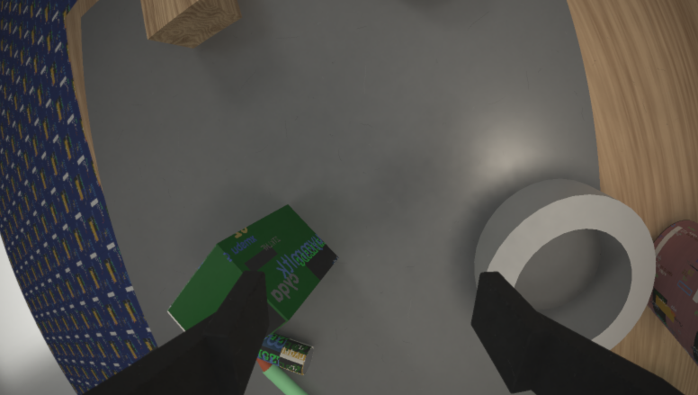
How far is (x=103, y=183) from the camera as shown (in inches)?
11.72

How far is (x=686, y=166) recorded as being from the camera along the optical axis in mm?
153

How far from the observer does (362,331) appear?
247 mm

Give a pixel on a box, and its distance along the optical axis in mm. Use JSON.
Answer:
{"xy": [263, 250], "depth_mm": 183}

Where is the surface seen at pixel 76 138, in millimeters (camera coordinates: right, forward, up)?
(-1658, 1573, 367)

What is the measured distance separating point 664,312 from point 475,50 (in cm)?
21.0

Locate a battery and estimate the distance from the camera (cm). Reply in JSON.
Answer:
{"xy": [286, 353], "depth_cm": 24.5}

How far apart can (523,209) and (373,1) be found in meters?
0.16

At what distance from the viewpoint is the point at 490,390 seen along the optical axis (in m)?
0.23

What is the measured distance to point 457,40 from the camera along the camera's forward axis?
185 millimetres

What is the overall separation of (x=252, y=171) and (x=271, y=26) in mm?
107

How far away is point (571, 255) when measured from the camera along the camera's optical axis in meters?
0.19

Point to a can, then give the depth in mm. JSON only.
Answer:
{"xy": [694, 295], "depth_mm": 112}

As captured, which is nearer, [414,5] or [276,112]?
[414,5]

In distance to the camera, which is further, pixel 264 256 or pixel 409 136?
pixel 409 136

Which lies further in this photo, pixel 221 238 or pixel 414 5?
pixel 221 238

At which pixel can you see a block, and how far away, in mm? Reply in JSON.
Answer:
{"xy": [187, 12], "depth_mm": 178}

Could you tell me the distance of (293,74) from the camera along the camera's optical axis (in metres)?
0.22

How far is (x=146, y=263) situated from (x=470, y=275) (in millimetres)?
305

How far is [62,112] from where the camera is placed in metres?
1.58

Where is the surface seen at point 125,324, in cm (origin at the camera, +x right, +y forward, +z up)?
(-149.5, 180.6, -84.5)

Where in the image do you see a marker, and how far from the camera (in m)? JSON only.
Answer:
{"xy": [291, 389], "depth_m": 0.268}
